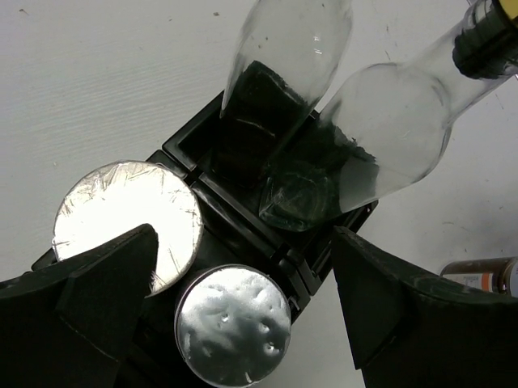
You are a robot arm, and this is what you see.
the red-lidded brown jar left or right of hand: right
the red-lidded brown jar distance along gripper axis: 4.7 cm
